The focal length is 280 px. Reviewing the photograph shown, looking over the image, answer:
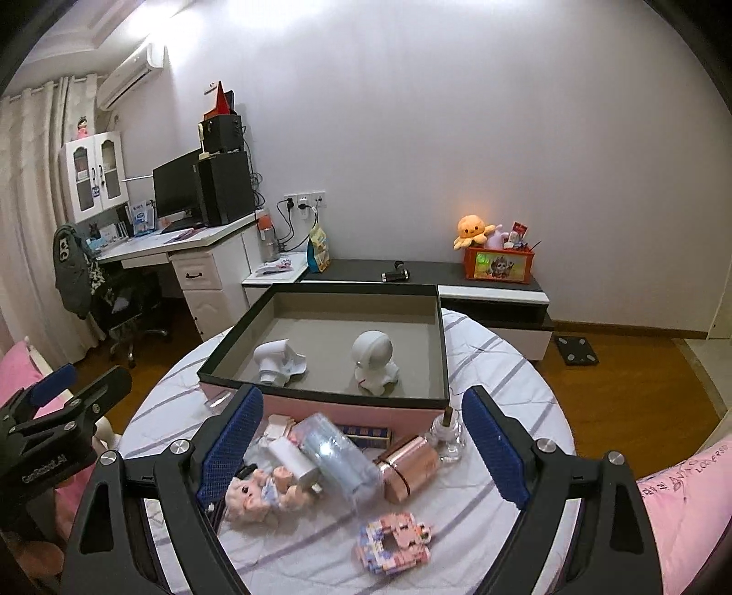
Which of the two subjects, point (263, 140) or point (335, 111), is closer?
point (335, 111)

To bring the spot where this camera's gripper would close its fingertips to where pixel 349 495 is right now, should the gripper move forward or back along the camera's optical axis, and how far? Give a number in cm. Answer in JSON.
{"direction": "forward", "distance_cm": 4.3}

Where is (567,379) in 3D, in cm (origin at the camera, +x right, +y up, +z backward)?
(106.6, -33.4, -113.8)

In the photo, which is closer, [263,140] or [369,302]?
[369,302]

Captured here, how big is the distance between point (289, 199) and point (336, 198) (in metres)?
0.271

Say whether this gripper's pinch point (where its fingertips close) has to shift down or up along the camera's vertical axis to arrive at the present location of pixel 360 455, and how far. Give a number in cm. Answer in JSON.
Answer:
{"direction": "down", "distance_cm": 7.3}

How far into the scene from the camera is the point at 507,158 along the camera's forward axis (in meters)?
1.104

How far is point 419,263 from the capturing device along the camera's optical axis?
4.784ft

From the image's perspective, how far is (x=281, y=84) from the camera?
110.5cm

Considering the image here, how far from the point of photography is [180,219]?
160.6cm

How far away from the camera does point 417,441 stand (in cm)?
22.5

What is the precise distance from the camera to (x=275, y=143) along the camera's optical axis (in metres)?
1.300

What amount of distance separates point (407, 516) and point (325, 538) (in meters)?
0.072

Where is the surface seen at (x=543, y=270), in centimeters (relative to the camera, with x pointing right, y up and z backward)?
(103.3, 24.7, -134.0)

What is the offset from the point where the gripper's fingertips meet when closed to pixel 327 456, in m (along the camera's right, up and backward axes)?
(-0.027, -0.075, -0.072)

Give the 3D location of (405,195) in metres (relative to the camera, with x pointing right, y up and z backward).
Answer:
(0.227, 0.601, -1.330)

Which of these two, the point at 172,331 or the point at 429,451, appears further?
the point at 172,331

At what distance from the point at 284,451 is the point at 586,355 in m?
1.705

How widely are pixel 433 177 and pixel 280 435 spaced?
1.350 metres

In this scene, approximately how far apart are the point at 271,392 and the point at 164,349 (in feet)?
6.098

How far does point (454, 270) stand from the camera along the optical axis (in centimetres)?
136.0

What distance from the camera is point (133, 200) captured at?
1680 millimetres

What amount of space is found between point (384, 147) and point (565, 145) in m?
0.966

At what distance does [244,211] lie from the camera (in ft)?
4.485

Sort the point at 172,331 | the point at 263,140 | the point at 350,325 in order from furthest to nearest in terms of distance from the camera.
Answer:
the point at 172,331
the point at 263,140
the point at 350,325

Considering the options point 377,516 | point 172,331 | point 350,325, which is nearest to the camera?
point 377,516

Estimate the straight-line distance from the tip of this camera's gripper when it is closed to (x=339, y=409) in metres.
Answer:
0.146
